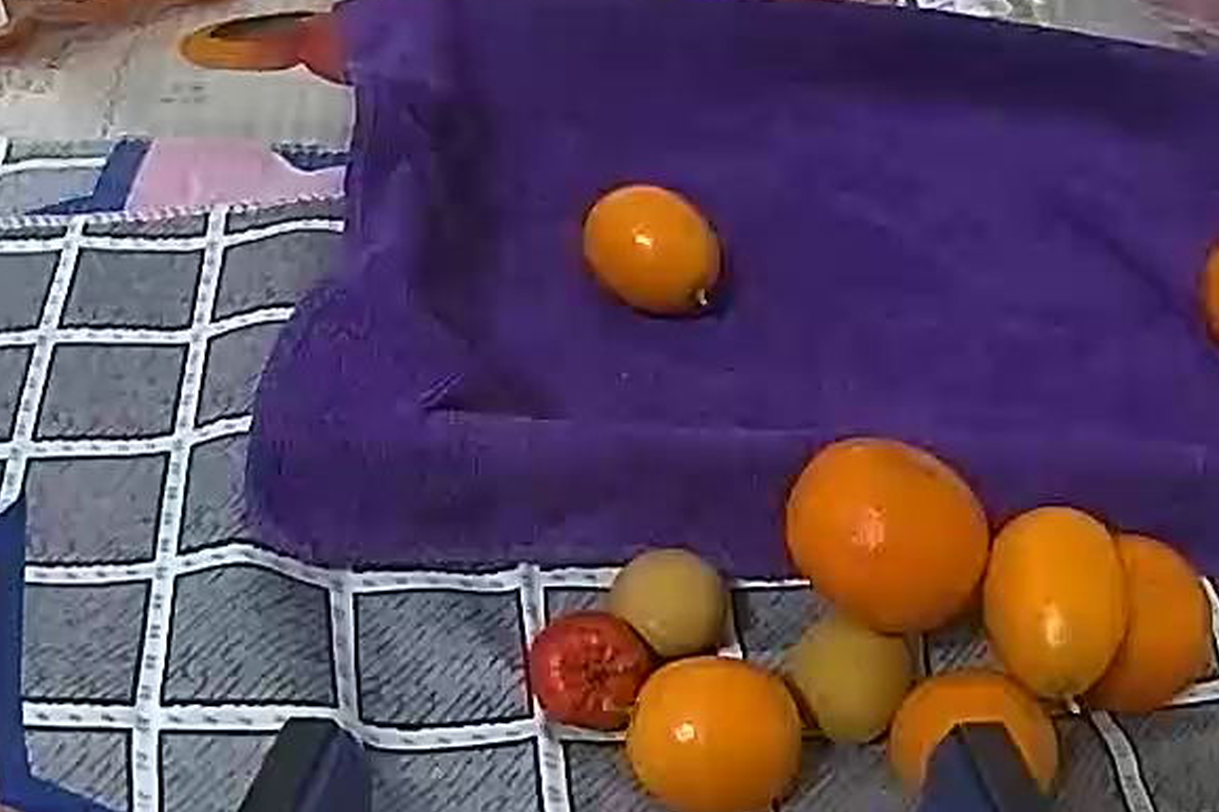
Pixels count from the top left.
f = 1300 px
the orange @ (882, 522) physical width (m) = 0.042
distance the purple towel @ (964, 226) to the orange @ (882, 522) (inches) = 7.0
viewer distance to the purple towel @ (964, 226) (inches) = 15.7
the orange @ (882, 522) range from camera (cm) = 25.0
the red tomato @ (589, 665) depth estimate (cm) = 25.5
